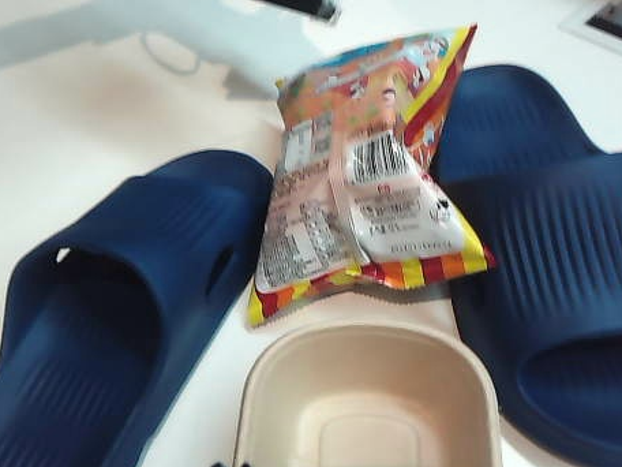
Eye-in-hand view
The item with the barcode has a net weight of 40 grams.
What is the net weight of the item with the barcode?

Its net weight is 40 grams.

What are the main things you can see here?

Two slide sandals, a snack packet and a beige bowl.

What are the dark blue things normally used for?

Wearing on the feet.

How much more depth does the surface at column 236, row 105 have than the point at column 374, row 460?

about 18.3 cm

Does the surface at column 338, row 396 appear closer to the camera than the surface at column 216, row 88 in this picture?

yep

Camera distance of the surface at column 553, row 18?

about 51.7 cm

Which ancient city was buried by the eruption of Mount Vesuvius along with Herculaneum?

Pompeii was buried by the eruption in 79 AD.

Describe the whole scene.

A pair of dark blue slide sandals lies on a white surface, with a colorful snack packet between them. An empty beige bowl sits in front of the packet. A pale grey shape and part of a dark object can be seen near the top.

